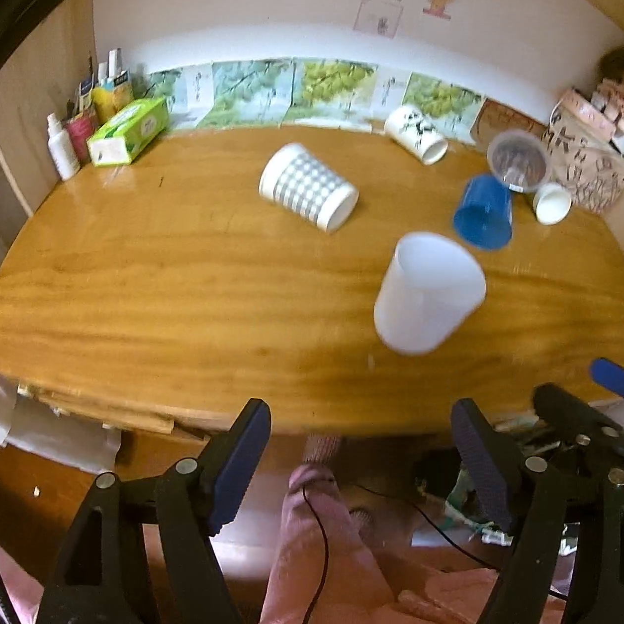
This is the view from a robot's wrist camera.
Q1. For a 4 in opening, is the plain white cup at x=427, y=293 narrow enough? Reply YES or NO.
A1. YES

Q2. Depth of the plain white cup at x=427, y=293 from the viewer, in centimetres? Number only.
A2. 18.2

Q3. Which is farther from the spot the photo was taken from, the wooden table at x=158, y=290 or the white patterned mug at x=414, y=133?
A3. white patterned mug

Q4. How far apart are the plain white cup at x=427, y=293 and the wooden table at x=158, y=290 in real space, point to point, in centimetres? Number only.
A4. 23.6

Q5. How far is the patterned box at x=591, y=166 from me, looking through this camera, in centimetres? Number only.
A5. 39.4

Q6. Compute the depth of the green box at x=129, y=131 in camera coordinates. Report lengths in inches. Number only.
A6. 11.1

